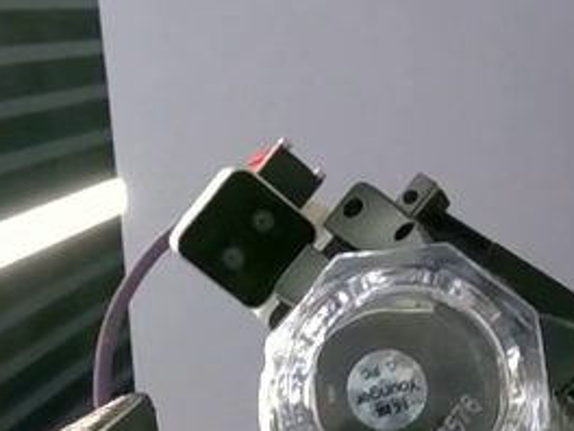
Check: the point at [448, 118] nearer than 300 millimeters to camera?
No.
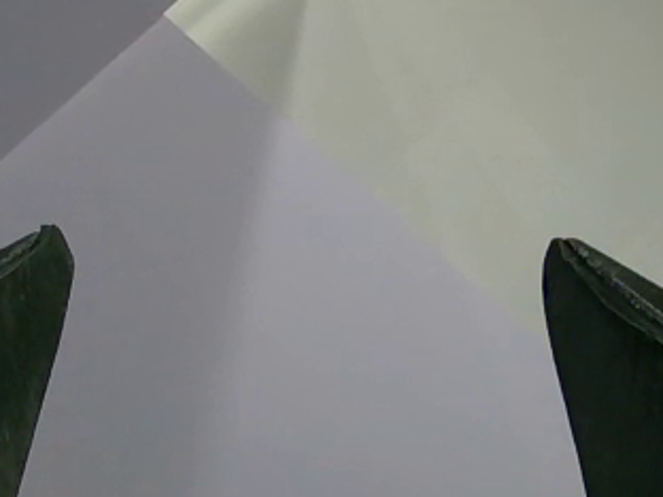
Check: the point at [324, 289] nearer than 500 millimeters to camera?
No.
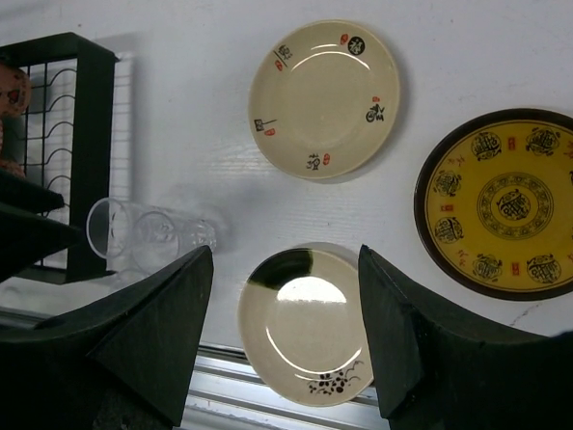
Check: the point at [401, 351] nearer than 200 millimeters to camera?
Yes.
